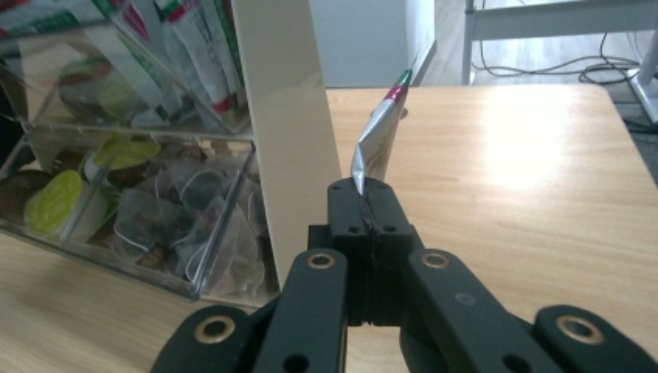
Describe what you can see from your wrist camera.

My black gripper is closed on a thin, shiny packet above a light wooden table. To the left is an organizer with clear compartments holding stick-shaped packets, small pods and mesh bags. Beyond the table, there is a pale frame and some dark cable on the floor.

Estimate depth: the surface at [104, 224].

24.1 cm.

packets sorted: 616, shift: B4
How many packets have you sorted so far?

I have sorted 616 packets so far.

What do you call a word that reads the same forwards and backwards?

A palindrome

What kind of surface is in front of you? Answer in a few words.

A light wooden tabletop

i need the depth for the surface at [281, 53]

20.4 cm.

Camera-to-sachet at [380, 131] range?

12.8 cm.

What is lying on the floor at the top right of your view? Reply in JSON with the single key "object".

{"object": "black cable"}

